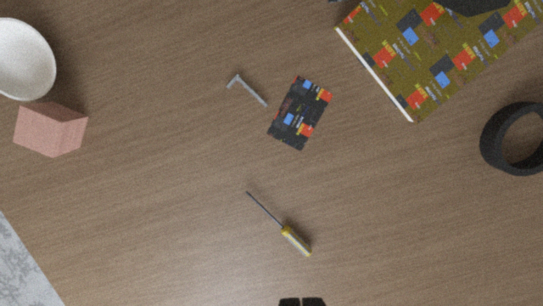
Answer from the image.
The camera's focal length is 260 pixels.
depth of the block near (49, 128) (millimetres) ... 307
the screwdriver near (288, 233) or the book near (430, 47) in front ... book
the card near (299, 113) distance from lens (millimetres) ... 349
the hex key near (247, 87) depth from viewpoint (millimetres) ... 335
